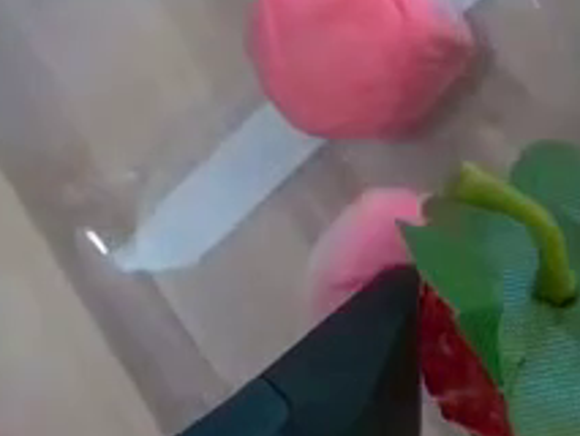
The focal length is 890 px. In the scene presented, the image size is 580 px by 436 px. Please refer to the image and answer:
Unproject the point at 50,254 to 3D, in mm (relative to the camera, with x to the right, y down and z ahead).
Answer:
(-41, 6, 170)

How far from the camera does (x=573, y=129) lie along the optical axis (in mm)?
131

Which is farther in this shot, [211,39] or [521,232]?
[211,39]

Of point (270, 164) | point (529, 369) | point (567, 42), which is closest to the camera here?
point (529, 369)

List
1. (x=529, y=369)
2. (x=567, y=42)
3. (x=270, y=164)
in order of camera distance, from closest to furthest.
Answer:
(x=529, y=369) < (x=567, y=42) < (x=270, y=164)

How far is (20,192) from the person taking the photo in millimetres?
172

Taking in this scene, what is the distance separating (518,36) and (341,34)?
32 mm

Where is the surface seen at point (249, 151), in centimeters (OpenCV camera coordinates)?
(-0.6, -1.1, 15.4)

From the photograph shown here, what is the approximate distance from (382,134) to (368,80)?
0.037 feet

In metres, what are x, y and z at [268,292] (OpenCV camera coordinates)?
(-0.003, 0.012, 0.155)

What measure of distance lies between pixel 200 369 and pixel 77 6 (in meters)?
0.07

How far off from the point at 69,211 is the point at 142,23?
3.6 centimetres

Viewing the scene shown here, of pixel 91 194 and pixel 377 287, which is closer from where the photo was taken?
pixel 377 287

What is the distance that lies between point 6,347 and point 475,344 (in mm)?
109

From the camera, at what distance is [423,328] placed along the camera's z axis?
10.2 centimetres

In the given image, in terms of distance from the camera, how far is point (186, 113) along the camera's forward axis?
15.7cm

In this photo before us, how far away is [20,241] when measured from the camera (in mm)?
172

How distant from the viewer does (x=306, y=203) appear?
150 millimetres

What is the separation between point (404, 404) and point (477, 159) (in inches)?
2.33

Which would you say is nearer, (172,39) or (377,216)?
(377,216)

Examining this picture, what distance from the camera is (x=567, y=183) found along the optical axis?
102 millimetres

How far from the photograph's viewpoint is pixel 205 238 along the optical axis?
158mm

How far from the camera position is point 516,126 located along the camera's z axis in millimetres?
134
